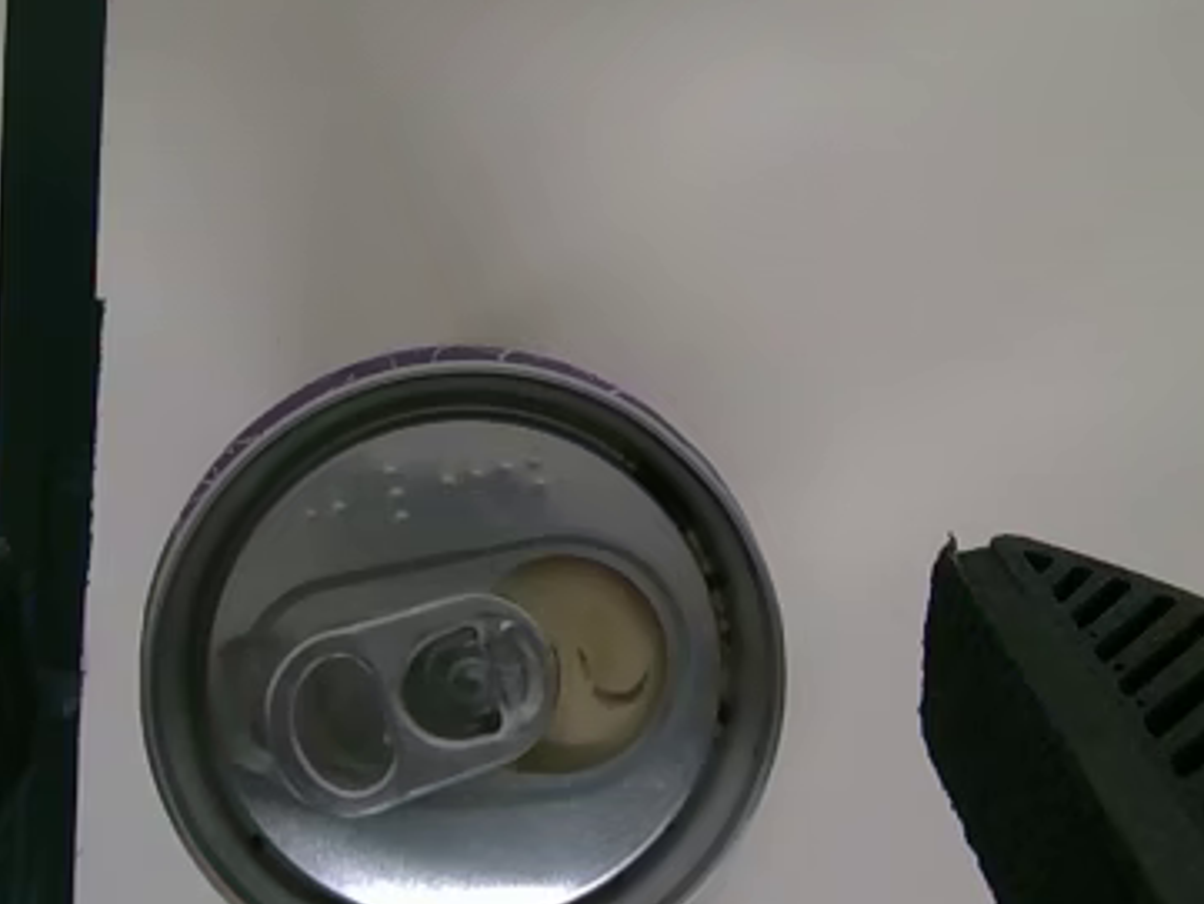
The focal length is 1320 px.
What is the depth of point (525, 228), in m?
0.262
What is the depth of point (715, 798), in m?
0.117
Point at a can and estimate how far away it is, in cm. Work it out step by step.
Position in the image: (461, 645)
Edge pixels: (145, 672), (782, 672)
Size in pixels = 782 - 145 = 637 px
Real size ≈ 5.5 cm
Depth = focal length · real size / size in pixels = 1320 · 5.5 / 637 = 11.4 cm
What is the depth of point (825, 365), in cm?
27.1
